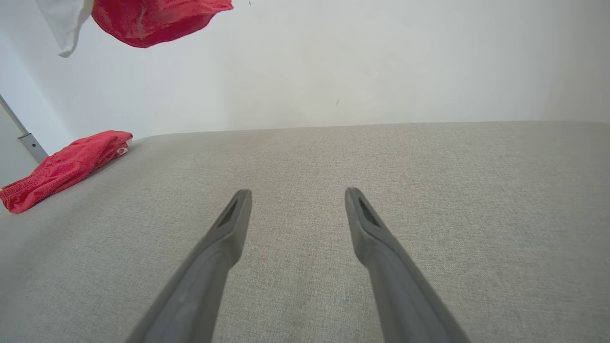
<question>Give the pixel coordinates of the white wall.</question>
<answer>(381, 57)</answer>
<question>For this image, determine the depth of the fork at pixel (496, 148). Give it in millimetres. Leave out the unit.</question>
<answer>Fork not found</answer>
